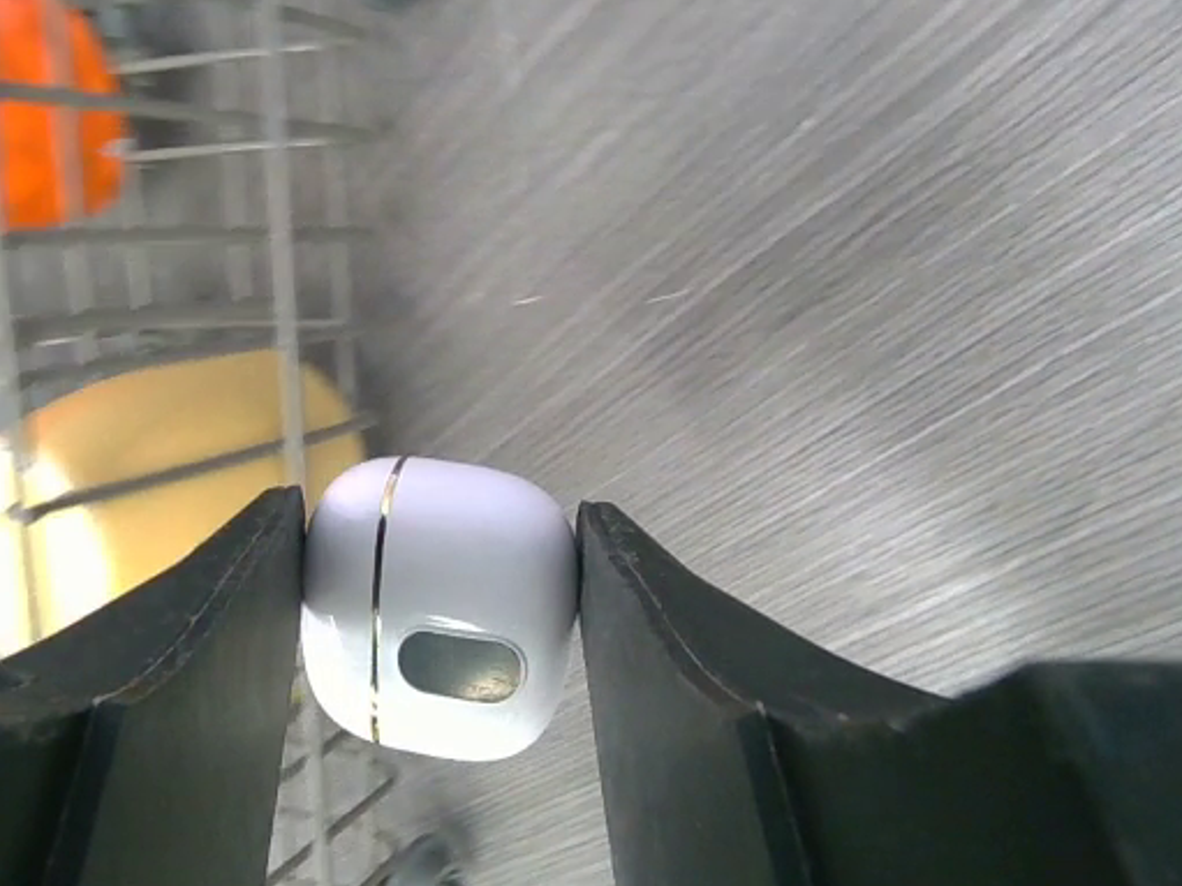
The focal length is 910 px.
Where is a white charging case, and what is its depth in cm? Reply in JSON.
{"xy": [440, 563], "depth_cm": 13.6}
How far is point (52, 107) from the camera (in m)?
0.30
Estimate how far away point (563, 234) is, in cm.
28.1
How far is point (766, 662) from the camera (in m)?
0.08
